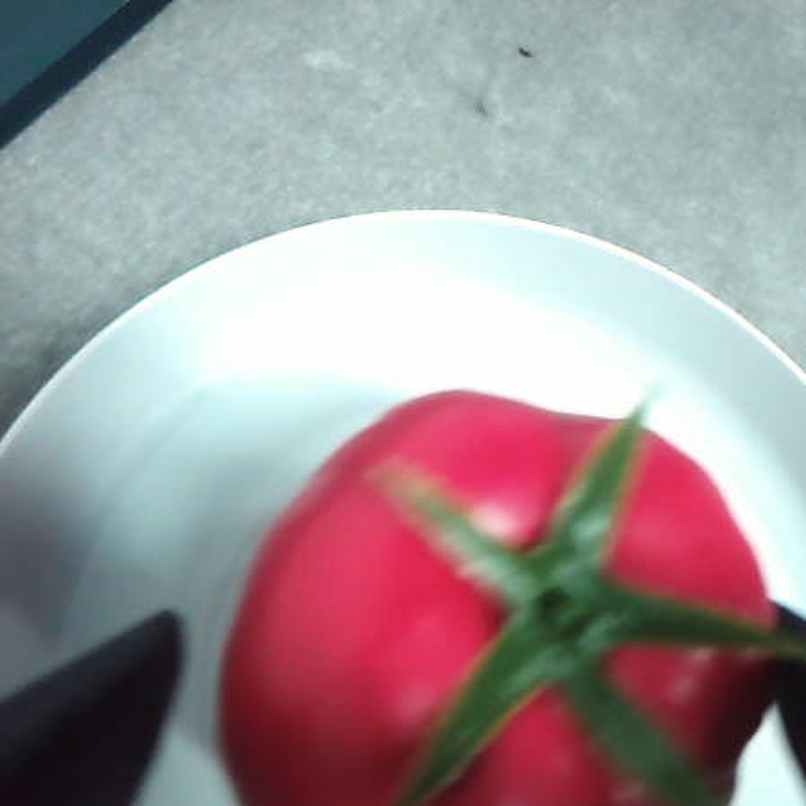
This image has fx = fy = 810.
remaining fingertip advance to the plate at (336,306)?
Options: 1.7 inches | 4.6 inches | 2.8 inches
Answer: 2.8 inches
Does the plate at (336,306) lie on the left-hand or right-hand side of the gripper?
Options: right | left
Answer: left
Say whether the tomato at (496,629) is less than 2 inches from the pincer tips.
Options: No | Yes
Answer: Yes
Gripper vs the plate at (336,306) in the camera picture: move up or move down to point straight at it?
Options: up | down
Answer: up
